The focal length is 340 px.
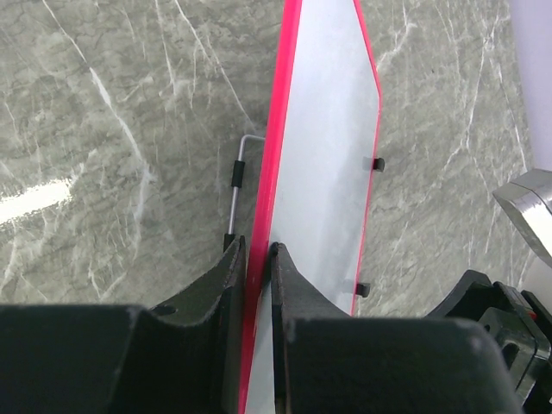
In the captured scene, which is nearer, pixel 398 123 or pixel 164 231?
pixel 164 231

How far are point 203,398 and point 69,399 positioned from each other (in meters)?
0.042

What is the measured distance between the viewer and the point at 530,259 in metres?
0.621

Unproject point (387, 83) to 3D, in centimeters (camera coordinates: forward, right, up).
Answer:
(42.9, 14.4, 16.1)

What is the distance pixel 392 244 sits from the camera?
447mm

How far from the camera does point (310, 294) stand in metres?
0.089

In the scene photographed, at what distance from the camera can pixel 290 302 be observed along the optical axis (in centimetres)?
8.3

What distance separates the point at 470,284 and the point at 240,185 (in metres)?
0.220

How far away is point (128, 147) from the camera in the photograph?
0.289m

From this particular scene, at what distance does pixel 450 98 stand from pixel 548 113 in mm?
276

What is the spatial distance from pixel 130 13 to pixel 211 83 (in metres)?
0.086

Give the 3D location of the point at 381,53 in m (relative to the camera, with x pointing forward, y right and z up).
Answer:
(0.422, 0.134, 0.195)

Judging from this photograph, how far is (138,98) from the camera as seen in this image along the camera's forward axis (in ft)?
0.955

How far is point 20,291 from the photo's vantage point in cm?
25.8

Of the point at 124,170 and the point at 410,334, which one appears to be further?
the point at 124,170

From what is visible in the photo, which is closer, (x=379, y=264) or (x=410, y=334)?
(x=410, y=334)

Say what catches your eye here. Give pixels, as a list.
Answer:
- wire stand [237,177]

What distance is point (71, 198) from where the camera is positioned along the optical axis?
27.1 cm
